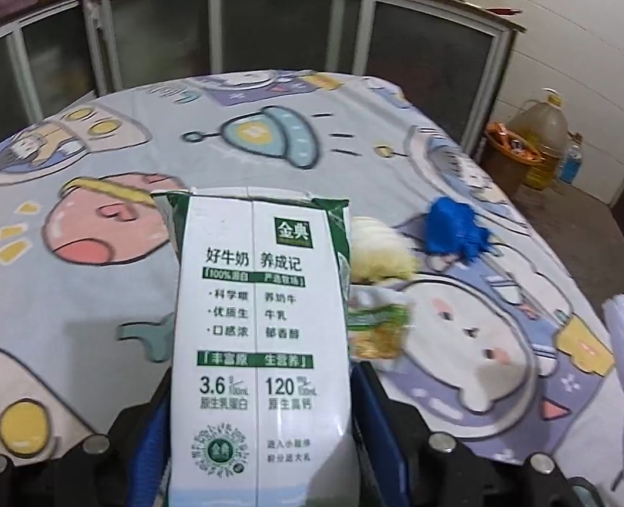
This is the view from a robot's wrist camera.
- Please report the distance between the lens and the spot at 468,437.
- 21.7 centimeters
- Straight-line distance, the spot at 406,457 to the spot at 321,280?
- 6.5 centimeters
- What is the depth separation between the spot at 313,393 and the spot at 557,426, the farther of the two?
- 12.6 centimeters
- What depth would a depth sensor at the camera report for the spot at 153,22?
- 122.5 centimeters
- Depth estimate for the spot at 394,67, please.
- 118.3 centimeters
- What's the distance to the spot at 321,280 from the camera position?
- 12.0 centimeters
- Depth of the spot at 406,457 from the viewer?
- 7.1 centimeters
